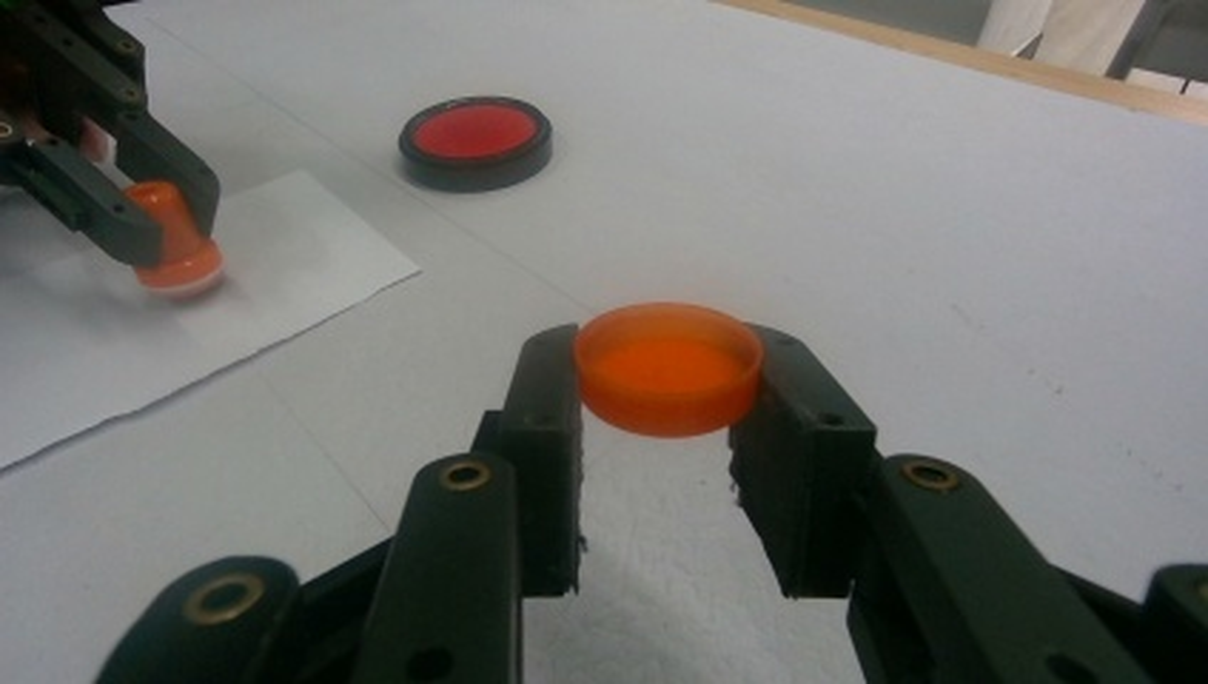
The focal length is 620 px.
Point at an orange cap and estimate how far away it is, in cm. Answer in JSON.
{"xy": [186, 275], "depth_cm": 20.6}
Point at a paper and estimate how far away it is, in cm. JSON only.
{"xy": [106, 346], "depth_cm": 20.2}
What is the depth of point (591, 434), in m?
0.17
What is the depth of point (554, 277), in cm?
22.4
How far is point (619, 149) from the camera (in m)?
0.29
